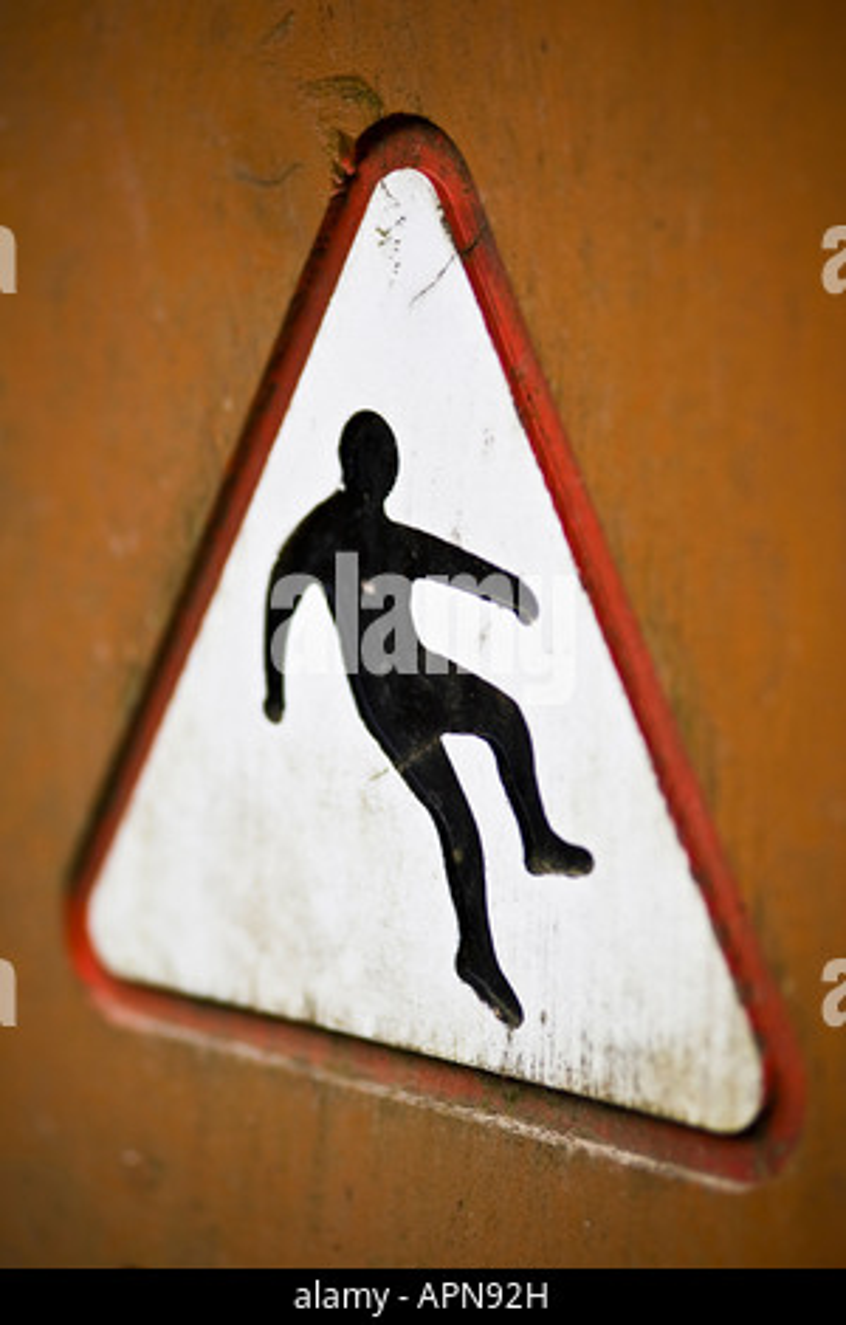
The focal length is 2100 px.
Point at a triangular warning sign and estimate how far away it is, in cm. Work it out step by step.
Location: (446, 756)
Edge pixels: (362, 148), (514, 1078)
Span in pixels = sqrt((514 - 362)**2 + (1078 - 148)**2) = 942 px
Real span ~ 17.5 cm
Distance = focal length * real span / span in pixels = 2100 * 17.5 / 942 = 39.0 cm
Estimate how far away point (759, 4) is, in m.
0.366
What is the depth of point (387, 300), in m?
0.391
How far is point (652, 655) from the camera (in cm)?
37.8
